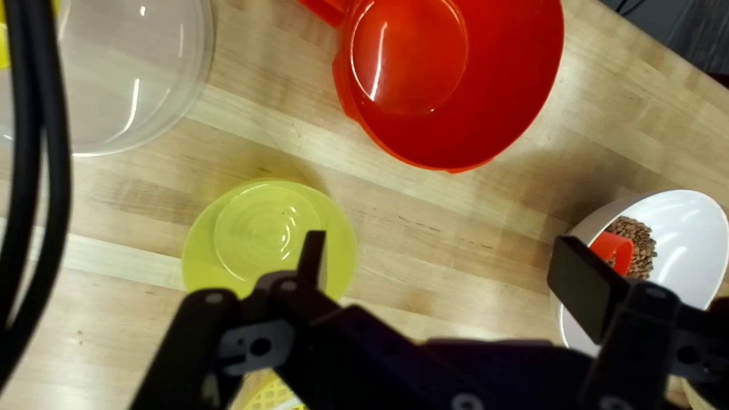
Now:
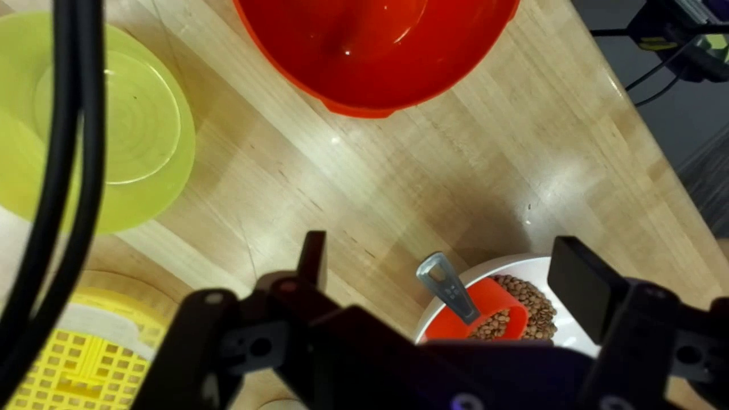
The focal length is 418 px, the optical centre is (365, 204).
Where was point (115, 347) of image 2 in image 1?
hidden
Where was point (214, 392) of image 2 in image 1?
on the gripper
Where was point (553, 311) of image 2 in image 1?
[648, 230]
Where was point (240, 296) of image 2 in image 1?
[401, 319]
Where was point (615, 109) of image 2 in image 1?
[642, 50]
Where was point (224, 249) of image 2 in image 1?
[378, 291]
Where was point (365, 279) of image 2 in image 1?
[489, 267]
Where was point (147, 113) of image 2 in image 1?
[294, 220]
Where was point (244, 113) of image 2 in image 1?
[361, 187]
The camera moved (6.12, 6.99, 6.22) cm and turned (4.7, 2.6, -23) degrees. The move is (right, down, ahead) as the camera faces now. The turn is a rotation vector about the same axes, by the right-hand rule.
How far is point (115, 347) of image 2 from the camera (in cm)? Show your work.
In image 1: hidden, so can't triangulate
Depth ≈ 30.4 cm
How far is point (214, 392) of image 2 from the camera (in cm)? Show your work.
In image 1: it moves with the camera, so can't triangulate
Depth ≈ 8.5 cm
